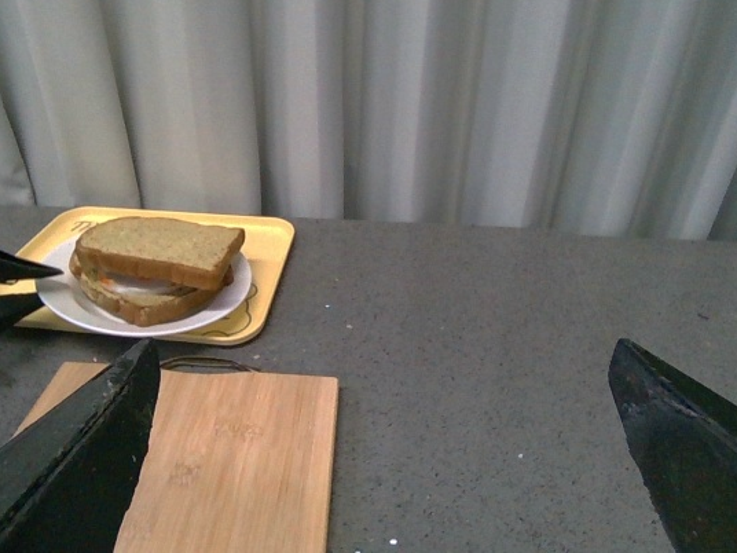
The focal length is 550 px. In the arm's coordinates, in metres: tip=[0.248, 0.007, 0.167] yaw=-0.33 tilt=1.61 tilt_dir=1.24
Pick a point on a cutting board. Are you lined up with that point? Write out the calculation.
Cutting board: at (237, 469)
Where the gripper would land if lowered vertically: below the picture
Gap right in the picture ≈ -0.077 m
Gap up in the picture ≈ 0.175 m
Picture right, in the arm's axes = (cos(yaw), sin(yaw)) = (cos(-0.33), sin(-0.33)) = (0.946, -0.324)
Picture up, in the arm's axes = (-sin(yaw), cos(yaw)) = (0.324, 0.946)
Move = gap right * picture right + gap up * picture up = -0.077 * (0.946, -0.324) + 0.175 * (0.324, 0.946) = (-0.016, 0.190) m
Goal = tip + move = (0.248, 0.007) + (-0.016, 0.190) = (0.232, 0.197) m
Length of the move = sqrt((-0.016)^2 + 0.190^2) = 0.191 m
Lined up (within 0.02 m)? 0.191 >= 0.02, so no
